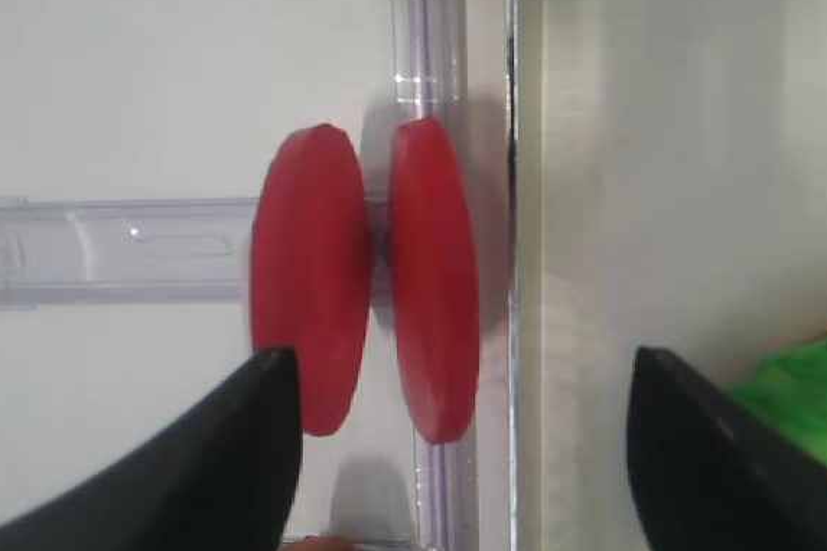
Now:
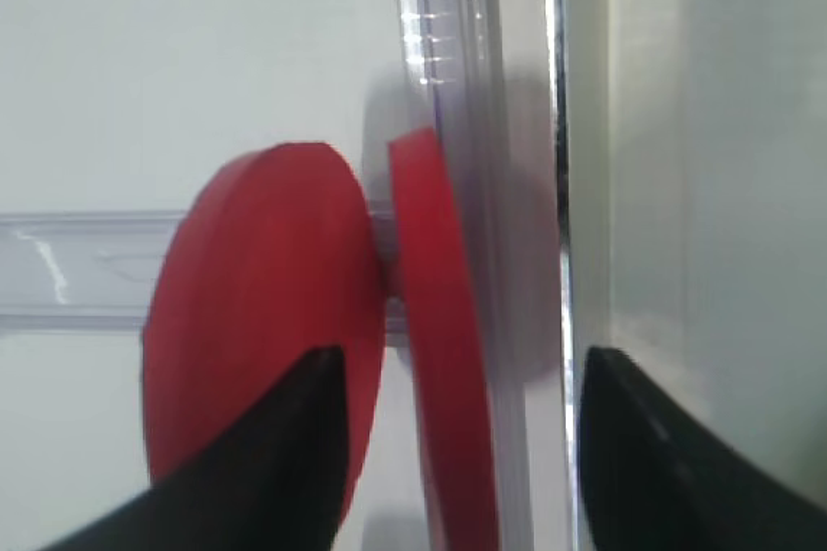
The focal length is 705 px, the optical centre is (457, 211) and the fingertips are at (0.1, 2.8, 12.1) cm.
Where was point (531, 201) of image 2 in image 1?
[486, 193]
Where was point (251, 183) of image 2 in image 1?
[309, 157]
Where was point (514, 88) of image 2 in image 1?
[475, 109]
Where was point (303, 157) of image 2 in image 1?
[334, 140]
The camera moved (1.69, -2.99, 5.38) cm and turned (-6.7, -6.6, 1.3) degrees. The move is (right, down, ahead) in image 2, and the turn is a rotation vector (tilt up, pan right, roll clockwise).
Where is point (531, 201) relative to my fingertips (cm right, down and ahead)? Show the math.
In image 1: (486, 193)
Lens distortion: small
Corrected for the turn = (486, 193) rotated by (6.7, 6.6, -1.3) degrees = (568, 107)
Disparity in y = 107 − 201 = -94 px
Pixels from centre = 107 − 211 = -104 px
Depth = (focal length × move down − pixels from centre × move ahead) / disparity = (705 × (-2.99) − (-104) × 5.38) / (-94) = (-2107.95 − (-559.52)) / (-94) = -1548.43 / (-94) = 16.5 cm
Right of the camera = (x − centre x) × depth / focal length = (531 − 457) × 16.5 / 705 = 1.7 cm
Down from the camera = (y − centre y) × depth / focal length = (201 − 211) × 16.5 / 705 = -0.2 cm
From the fingertips = (right, down, depth) − fingertips = (1.7, -0.2, 16.5) − (0.1, 2.8, 12.1) = (1.6, -3.0, 4.4) cm
Is that point where the fingertips would close? no
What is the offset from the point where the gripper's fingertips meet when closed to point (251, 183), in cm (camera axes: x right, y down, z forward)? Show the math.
In image 1: (309, 157)
Lens distortion: small
Corrected for the turn = (309, 157) rotated by (6.7, 6.6, -1.3) degrees = (388, 77)
Disparity in x = 388 − 251 = 137 px
Pixels from centre = 388 − 457 = -69 px
Depth = (focal length × move right − pixels from centre × move ahead) / disparity = (705 × 1.69 − (-69) × 5.38) / 137 = (1191.45 − (-371.22)) / 137 = 1562.67 / 137 = 11.4 cm
Right of the camera = (x − centre x) × depth / focal length = (251 − 457) × 11.4 / 705 = -3.3 cm
Down from the camera = (y − centre y) × depth / focal length = (183 − 211) × 11.4 / 705 = -0.5 cm
From the fingertips = (right, down, depth) − fingertips = (-3.3, -0.5, 11.4) − (0.1, 2.8, 12.1) = (-3.4, -3.3, -0.7) cm
Is that point where the fingertips would close? no
